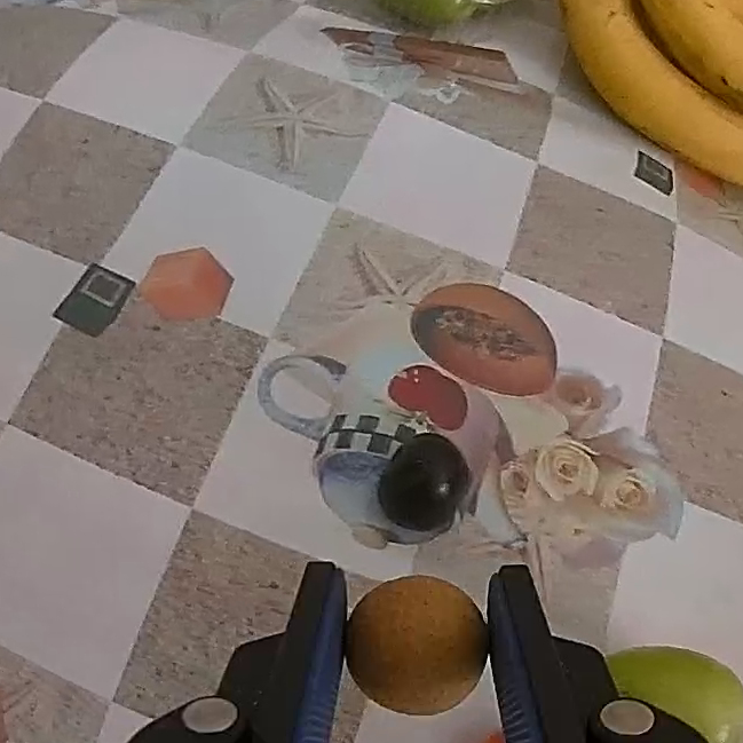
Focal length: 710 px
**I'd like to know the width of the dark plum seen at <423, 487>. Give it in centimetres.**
About 2.6 centimetres

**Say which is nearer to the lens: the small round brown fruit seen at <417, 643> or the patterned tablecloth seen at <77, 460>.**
The small round brown fruit

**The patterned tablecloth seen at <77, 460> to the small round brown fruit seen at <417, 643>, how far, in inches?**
About 5.3 inches

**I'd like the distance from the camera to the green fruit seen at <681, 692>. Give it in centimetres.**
About 16.8 centimetres

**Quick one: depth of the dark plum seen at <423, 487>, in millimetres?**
About 193 millimetres

